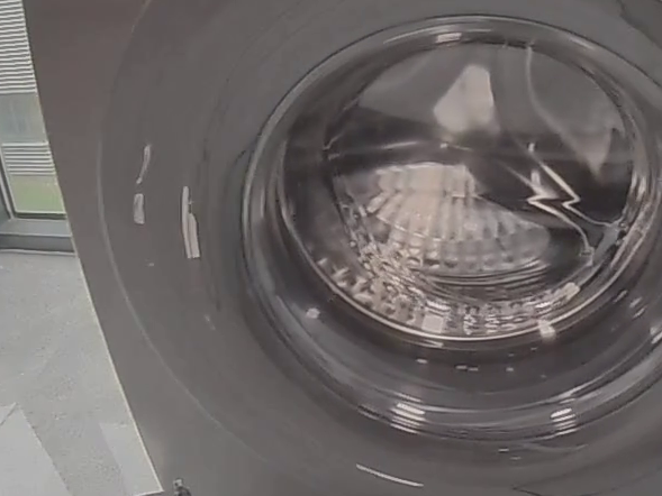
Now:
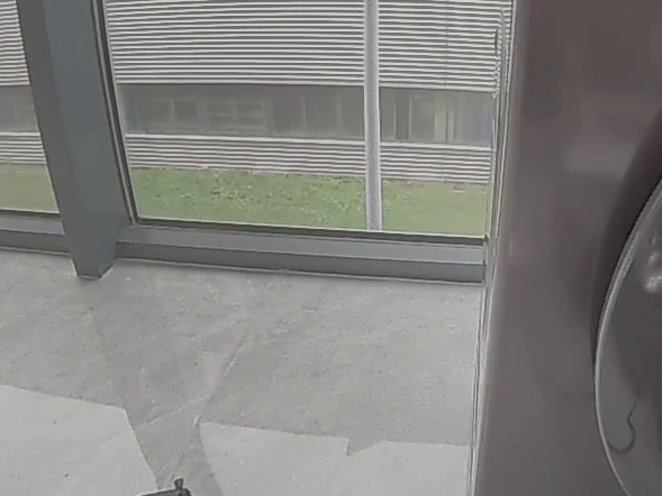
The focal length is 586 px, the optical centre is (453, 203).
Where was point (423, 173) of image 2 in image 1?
hidden
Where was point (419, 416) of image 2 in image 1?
hidden
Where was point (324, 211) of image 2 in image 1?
hidden
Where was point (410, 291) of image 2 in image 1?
hidden
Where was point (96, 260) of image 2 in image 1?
out of view
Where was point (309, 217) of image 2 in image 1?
hidden
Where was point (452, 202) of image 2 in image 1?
hidden
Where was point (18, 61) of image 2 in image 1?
out of view
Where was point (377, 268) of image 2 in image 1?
hidden
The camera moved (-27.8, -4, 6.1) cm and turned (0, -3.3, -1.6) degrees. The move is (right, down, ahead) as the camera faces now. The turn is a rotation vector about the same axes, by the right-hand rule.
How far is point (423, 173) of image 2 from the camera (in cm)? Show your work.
In image 1: hidden, so can't triangulate
Depth ≈ 112.2 cm
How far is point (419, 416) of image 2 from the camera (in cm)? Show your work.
In image 1: hidden, so can't triangulate
Depth ≈ 82.8 cm
